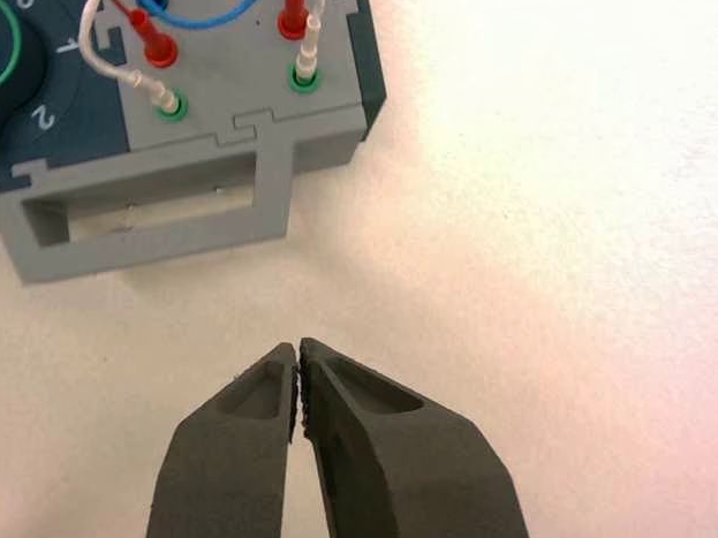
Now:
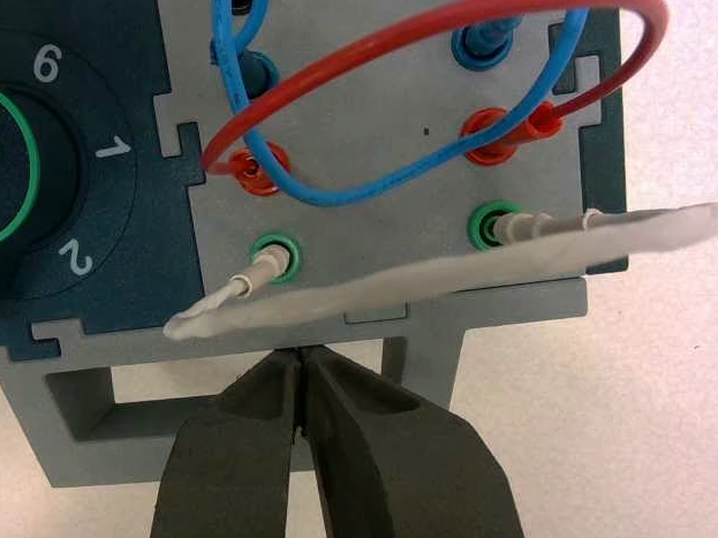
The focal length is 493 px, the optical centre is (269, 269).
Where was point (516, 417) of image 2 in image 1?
[386, 282]
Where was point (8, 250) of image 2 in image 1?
out of view
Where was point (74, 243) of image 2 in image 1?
[42, 107]
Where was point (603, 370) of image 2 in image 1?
[444, 239]
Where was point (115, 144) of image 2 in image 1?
[69, 43]
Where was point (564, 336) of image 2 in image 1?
[413, 216]
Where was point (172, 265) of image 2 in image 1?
[106, 117]
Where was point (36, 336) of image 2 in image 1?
[14, 175]
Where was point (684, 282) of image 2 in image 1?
[491, 169]
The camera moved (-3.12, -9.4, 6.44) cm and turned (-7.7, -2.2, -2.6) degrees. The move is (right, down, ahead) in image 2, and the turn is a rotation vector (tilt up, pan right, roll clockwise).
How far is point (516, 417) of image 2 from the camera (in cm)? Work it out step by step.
Same point in image 1: (386, 282)
Lens distortion: small
Corrected for the turn = (386, 282) rotated by (7.7, 2.2, 2.6) degrees = (408, 221)
Parallax in y = 221 - 417 = -196 px
Pixels from centre = 221 - 269 = -48 px
Depth = (focal length · move down - pixels from centre · move ahead) / parallax = (493 · (-9.4) - (-48) · 6.44) / (-196) = (-4634.2 - (-309.12)) / (-196) = -4325.08 / (-196) = 22.1 cm
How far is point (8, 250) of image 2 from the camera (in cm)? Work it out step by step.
Same point in image 1: out of view, so can't triangulate
Estimated depth ≈ 12.5 cm
